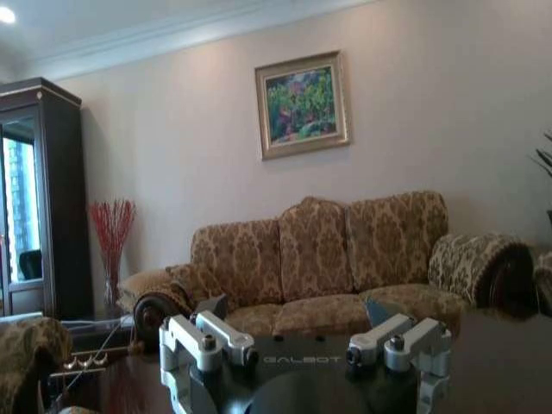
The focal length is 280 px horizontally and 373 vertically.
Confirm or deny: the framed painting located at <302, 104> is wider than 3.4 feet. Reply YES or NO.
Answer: NO
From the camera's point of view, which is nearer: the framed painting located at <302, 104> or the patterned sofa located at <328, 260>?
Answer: the patterned sofa
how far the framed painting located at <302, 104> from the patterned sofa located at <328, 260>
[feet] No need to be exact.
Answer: 4 feet
